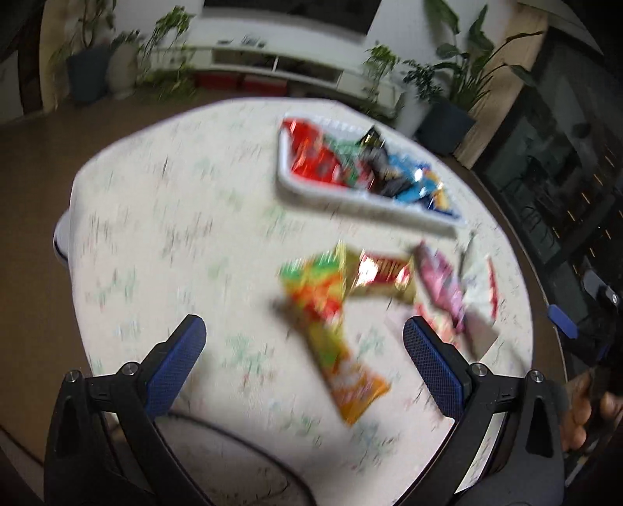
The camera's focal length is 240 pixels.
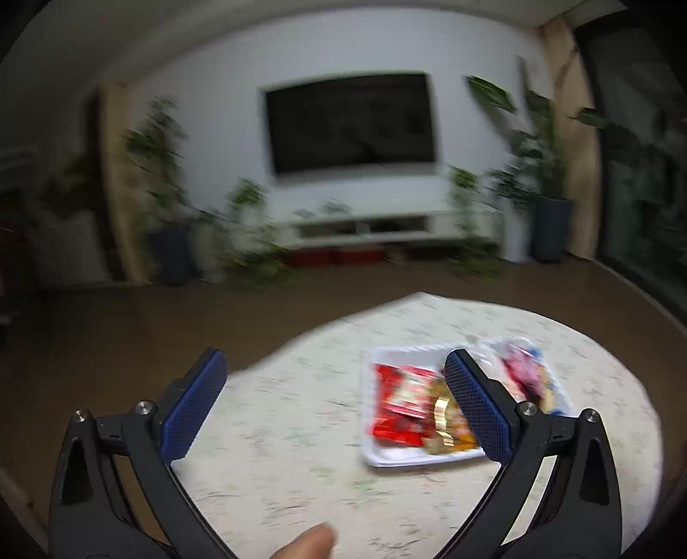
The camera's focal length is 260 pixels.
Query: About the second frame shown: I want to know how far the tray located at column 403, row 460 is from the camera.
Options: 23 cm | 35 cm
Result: 23 cm
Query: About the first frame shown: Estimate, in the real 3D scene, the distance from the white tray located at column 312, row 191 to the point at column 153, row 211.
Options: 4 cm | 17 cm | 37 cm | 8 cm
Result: 17 cm
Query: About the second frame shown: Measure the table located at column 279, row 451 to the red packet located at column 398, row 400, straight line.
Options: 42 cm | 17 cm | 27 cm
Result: 17 cm
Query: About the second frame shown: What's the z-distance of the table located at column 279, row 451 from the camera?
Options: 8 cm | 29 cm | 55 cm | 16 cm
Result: 29 cm
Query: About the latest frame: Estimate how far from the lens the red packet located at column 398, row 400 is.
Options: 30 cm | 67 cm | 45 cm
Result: 30 cm
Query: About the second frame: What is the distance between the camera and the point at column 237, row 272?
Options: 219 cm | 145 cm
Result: 219 cm
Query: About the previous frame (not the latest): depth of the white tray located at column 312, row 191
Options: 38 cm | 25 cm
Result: 25 cm
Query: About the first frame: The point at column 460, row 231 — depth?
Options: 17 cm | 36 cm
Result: 36 cm
